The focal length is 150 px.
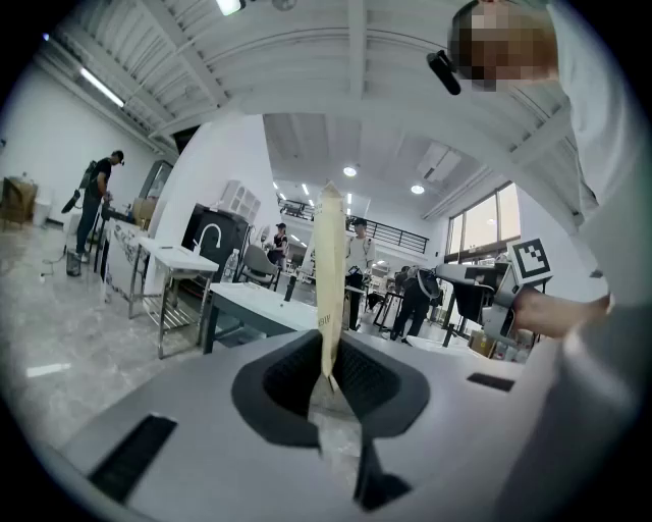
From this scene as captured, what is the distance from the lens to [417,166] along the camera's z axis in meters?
4.949

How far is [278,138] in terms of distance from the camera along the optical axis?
5.395 m

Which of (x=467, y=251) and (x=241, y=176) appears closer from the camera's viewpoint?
(x=241, y=176)

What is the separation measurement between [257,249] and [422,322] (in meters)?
2.332

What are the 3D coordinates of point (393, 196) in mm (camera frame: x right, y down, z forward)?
(3190, -2977, 6684)

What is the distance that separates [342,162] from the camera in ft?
20.133

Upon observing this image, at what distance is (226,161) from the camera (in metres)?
2.245

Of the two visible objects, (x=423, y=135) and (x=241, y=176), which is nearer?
(x=241, y=176)

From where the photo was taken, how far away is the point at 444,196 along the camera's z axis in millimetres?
5315

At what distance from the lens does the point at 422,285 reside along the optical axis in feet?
6.005

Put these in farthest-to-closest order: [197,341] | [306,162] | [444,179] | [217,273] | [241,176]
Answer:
[306,162] → [444,179] → [241,176] → [217,273] → [197,341]

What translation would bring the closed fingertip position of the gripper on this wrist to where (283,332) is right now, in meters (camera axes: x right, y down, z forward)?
(-0.206, 0.289, 0.543)

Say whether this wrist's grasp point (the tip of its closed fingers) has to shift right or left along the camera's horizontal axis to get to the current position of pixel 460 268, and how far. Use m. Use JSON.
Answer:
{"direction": "right", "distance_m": 0.211}

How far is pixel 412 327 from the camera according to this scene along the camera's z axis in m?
1.890

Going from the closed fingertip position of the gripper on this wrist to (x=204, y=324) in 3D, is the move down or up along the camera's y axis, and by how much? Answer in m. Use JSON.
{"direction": "down", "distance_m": 0.544}

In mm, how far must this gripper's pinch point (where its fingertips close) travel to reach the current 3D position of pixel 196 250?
1560

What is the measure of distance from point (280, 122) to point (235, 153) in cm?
390.8

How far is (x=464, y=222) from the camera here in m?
4.665

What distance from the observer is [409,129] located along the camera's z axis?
3.714m

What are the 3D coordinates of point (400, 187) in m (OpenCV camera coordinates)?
(3.358, -3.248, 6.202)

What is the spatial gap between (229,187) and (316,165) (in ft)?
17.092

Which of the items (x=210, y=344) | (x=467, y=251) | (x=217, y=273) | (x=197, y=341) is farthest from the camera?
(x=467, y=251)

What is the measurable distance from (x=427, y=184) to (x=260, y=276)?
7099mm

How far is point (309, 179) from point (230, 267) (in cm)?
747.8

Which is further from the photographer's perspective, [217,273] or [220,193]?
[220,193]

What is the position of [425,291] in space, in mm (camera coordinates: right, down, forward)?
(1289, 424, 1788)

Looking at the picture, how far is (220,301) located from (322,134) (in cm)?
667.8
